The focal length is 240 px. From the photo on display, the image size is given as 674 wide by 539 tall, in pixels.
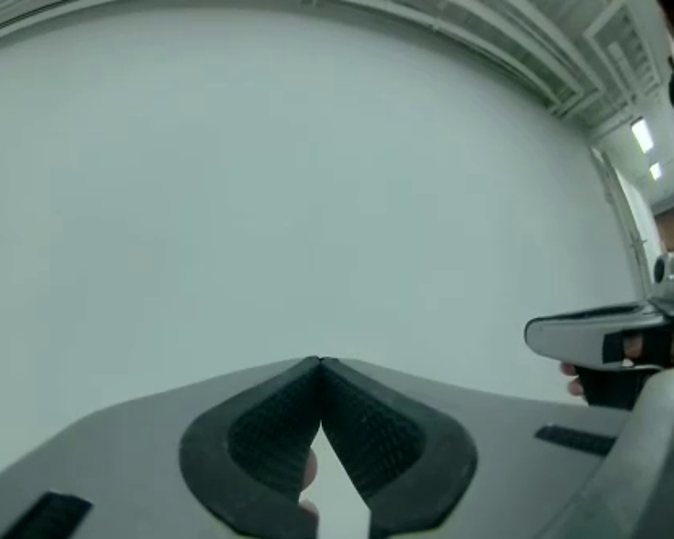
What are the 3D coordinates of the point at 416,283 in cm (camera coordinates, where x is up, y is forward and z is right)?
(-3.6, 60.9, 19.9)

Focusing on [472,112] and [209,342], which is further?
[472,112]

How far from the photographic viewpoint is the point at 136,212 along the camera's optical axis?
1.440 feet

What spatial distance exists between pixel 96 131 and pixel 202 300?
2.017 feet

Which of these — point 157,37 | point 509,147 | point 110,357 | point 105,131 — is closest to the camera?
point 110,357

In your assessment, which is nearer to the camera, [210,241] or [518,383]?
[210,241]

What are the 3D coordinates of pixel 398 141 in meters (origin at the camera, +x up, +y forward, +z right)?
(0.413, 0.724, 0.208)

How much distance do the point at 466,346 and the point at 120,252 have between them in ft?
2.82

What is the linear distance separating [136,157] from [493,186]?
1.16m

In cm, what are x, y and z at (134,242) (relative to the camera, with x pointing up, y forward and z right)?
(4.9, 42.5, -43.6)

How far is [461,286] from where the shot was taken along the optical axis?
0.65 metres

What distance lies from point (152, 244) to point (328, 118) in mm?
611

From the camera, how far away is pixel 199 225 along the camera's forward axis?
18.96 inches

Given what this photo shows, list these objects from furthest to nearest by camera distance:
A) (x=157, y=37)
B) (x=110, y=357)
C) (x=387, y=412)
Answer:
(x=157, y=37) → (x=110, y=357) → (x=387, y=412)

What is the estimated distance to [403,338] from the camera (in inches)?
22.05

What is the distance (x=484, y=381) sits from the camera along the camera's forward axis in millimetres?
598

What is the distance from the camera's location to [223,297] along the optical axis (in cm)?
46.3

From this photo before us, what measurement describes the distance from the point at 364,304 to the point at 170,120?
2.382 ft

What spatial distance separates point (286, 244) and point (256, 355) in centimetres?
24.6

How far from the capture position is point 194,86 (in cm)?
56.7

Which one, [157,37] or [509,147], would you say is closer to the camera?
[157,37]

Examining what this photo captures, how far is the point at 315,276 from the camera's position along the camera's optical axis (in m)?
0.54

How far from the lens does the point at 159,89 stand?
1.730 feet
